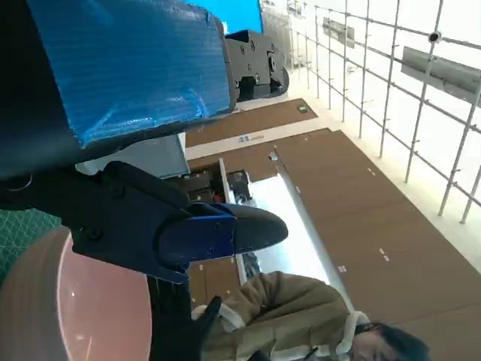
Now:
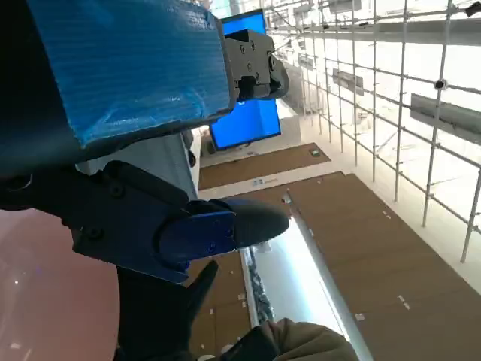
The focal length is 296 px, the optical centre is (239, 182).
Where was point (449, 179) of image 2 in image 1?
[434, 136]
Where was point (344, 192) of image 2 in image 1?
[331, 149]
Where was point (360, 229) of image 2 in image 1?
[345, 186]
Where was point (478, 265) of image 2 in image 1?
[453, 219]
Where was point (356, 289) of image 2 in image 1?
[340, 243]
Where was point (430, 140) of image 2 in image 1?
[419, 96]
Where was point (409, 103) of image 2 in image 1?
[400, 57]
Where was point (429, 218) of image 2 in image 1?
[411, 174]
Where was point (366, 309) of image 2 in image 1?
[348, 261]
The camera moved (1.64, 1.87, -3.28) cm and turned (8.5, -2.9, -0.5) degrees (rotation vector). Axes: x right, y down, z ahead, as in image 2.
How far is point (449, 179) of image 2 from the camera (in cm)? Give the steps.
Match in image 1: (434, 136)
Lens distortion: small
Without the rotation = (434, 136) rotated by (-8.5, 2.9, 0.5) degrees = (454, 181)
Shift in x = 454 - 449 = 5 px, too small to triangulate
Depth: about 282.7 cm
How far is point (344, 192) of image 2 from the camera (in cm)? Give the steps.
Match in image 1: (331, 149)
Lens distortion: small
Without the rotation = (331, 149) rotated by (-8.5, 2.9, 0.5) degrees = (347, 194)
Shift in x = 347 - 344 = 3 px, too small to triangulate
Depth: about 351.8 cm
